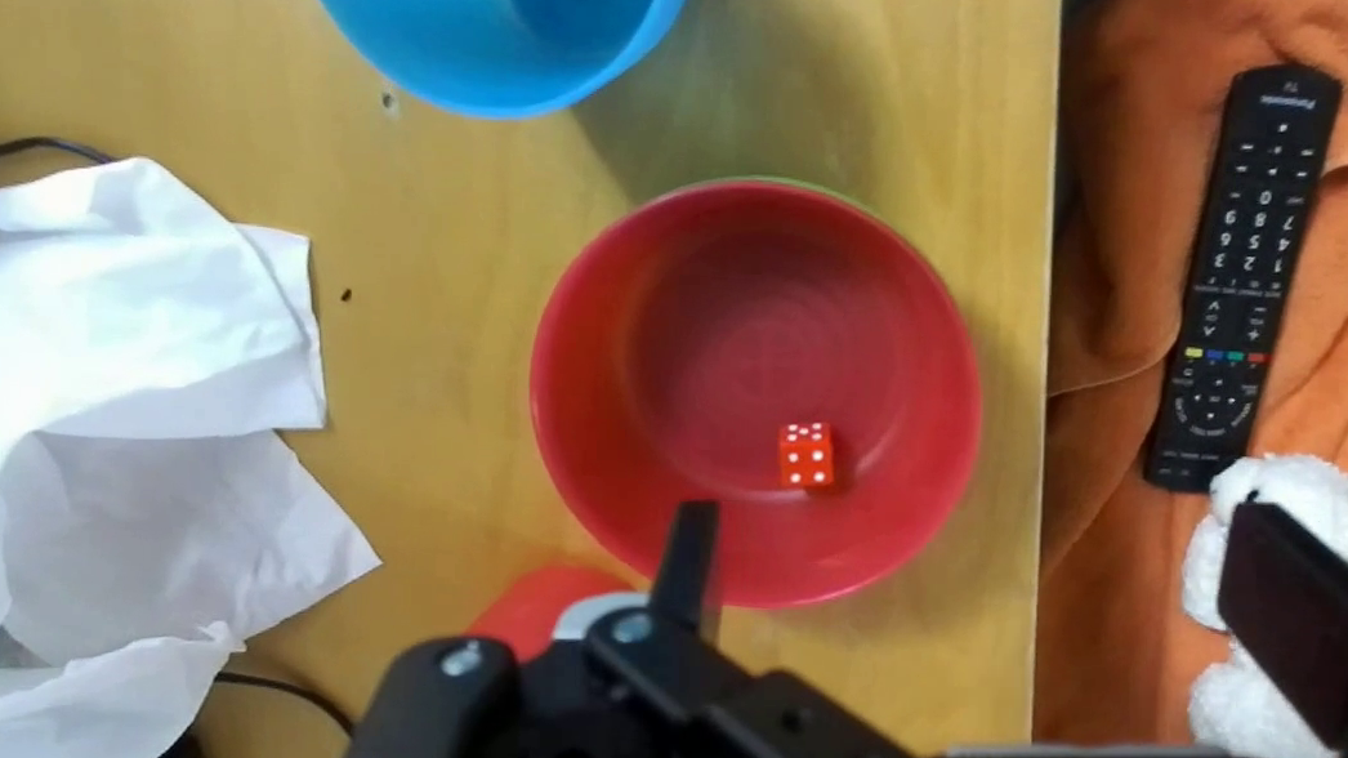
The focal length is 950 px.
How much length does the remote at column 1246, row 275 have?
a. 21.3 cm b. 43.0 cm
a. 21.3 cm

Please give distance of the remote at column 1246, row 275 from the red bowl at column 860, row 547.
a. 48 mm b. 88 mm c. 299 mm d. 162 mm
c. 299 mm

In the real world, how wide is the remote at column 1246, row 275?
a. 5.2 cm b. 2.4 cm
a. 5.2 cm

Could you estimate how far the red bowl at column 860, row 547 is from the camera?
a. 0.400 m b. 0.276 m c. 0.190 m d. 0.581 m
b. 0.276 m

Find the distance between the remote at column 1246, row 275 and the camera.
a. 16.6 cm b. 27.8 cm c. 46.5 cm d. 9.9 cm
c. 46.5 cm

